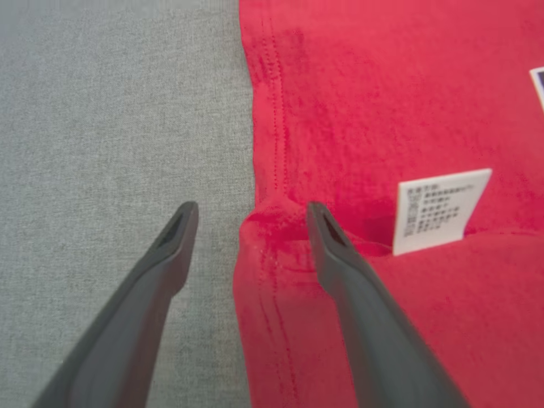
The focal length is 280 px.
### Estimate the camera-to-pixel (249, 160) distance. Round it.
14 cm

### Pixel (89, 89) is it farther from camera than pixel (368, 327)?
Yes

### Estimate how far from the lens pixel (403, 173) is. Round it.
13 cm

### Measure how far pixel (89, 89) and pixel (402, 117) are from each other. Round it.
19 cm

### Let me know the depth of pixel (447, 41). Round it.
15 cm

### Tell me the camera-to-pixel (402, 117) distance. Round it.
14 cm

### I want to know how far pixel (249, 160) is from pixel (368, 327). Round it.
10 cm

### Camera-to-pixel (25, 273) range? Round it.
14 cm

